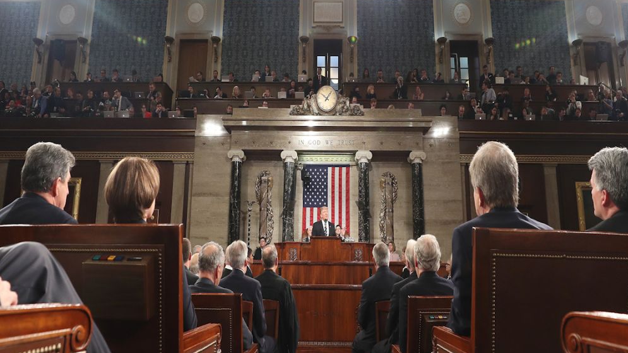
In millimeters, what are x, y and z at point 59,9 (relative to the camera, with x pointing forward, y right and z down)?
(14666, -7486, -4940)

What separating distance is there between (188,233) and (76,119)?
11.4ft

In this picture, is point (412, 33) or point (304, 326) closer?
point (304, 326)

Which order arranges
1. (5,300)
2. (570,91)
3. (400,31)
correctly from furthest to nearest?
(400,31) → (570,91) → (5,300)

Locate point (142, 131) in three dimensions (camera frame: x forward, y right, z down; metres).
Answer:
(10.73, -3.67, -0.97)

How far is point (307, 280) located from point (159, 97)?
7.09 meters

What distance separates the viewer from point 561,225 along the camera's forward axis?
1050cm

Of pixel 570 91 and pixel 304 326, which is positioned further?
pixel 570 91

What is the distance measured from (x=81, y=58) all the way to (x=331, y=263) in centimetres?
1110

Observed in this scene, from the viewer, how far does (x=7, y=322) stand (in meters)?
0.85

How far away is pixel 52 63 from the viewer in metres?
14.3

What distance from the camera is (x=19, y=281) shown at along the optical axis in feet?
3.67

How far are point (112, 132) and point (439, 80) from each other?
769 cm

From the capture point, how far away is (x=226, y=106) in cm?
1123

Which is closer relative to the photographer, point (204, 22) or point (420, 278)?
point (420, 278)

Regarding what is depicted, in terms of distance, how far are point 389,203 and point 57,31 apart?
11.1 meters

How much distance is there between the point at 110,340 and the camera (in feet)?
5.76

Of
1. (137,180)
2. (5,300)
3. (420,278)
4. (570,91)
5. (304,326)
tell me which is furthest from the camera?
(570,91)

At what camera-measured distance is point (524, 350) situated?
162 cm

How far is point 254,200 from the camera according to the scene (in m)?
10.4

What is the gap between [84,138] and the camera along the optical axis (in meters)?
10.8

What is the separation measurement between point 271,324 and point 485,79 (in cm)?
985

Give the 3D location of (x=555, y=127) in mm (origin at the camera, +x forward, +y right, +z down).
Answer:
(10358, 5085, -1031)
